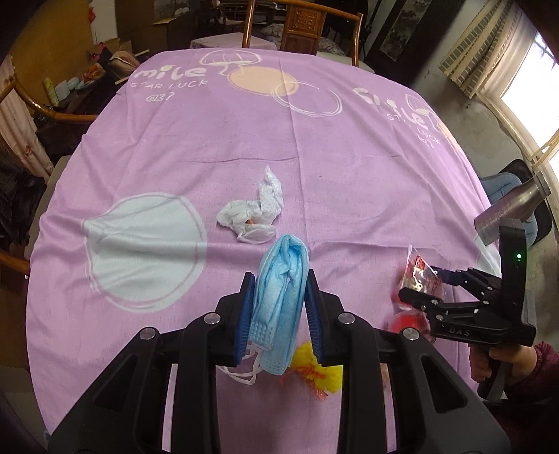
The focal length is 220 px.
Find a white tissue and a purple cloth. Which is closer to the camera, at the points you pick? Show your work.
White tissue: at (262, 210), depth ≈ 20.3 cm
Purple cloth: at (375, 177), depth ≈ 30.0 cm
Comparison: 20.3 < 30.0
Closer: white tissue
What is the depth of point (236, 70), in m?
0.398
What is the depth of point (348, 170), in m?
0.295
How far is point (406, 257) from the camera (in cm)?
24.2
